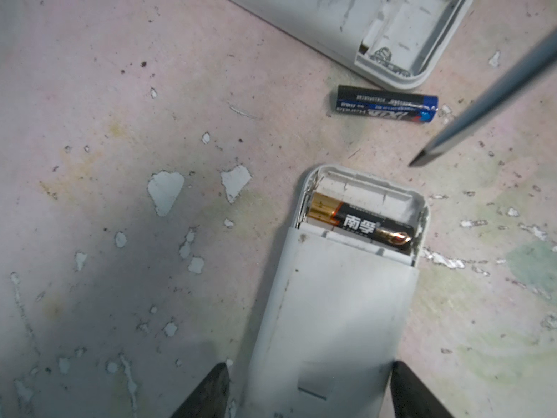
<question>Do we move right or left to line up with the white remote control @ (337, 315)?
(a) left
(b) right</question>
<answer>b</answer>
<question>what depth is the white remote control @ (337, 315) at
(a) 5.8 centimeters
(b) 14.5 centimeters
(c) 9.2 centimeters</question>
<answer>c</answer>
